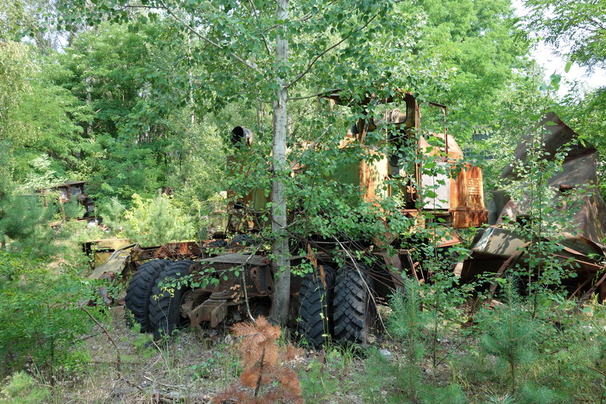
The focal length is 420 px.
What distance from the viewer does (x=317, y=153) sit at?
15.8 feet

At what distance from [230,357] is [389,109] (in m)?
4.40

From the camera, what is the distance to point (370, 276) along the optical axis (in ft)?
17.6

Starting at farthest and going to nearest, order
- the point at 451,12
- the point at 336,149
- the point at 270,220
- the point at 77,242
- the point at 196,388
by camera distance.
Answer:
the point at 451,12, the point at 77,242, the point at 270,220, the point at 336,149, the point at 196,388

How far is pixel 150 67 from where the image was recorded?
5094 millimetres

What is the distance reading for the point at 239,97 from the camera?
5.50 metres

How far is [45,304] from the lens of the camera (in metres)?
4.09

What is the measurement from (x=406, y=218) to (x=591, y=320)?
1.90 m

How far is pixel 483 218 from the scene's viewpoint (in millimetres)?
7961

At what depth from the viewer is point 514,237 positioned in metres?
6.35

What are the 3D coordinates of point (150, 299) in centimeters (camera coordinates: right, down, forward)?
(-200, 127, 548)

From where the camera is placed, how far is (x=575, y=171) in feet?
23.3

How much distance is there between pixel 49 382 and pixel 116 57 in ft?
81.4

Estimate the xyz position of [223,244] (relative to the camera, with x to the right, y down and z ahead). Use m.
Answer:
(-1.43, 0.77, 7.52)

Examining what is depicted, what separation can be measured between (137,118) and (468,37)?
18035 millimetres

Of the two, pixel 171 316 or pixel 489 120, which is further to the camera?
pixel 489 120

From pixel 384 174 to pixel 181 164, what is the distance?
681 inches

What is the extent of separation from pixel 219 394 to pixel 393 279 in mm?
2808

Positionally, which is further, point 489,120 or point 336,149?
point 489,120

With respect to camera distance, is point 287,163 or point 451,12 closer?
point 287,163

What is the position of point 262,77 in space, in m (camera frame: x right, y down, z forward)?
(-0.45, -1.38, 4.65)

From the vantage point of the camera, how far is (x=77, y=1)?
4.60m

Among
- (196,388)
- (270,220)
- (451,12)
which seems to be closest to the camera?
(196,388)
